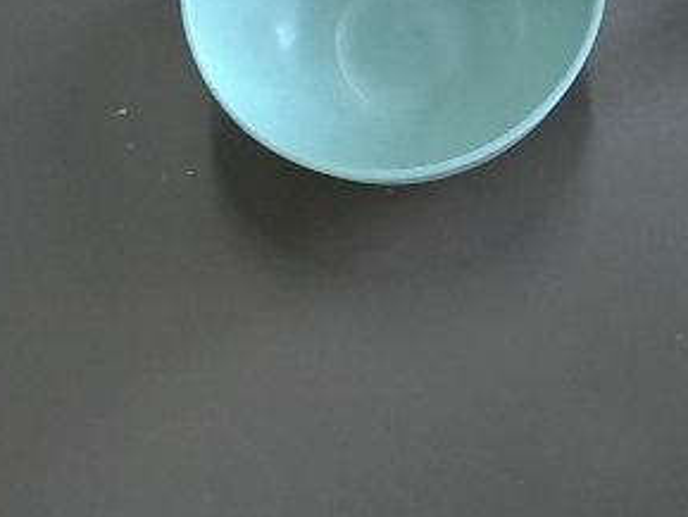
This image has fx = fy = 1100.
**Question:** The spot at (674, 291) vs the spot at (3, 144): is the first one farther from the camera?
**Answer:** No

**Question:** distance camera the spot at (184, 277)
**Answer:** 39.7 centimeters

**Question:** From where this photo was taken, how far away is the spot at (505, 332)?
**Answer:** 37.1 centimeters

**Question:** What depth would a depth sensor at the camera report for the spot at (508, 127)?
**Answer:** 34.0 centimeters

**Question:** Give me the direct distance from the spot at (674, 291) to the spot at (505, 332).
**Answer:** 5.8 centimeters

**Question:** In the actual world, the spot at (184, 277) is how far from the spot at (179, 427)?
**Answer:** 5.3 centimeters

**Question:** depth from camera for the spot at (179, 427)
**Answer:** 38.6 centimeters

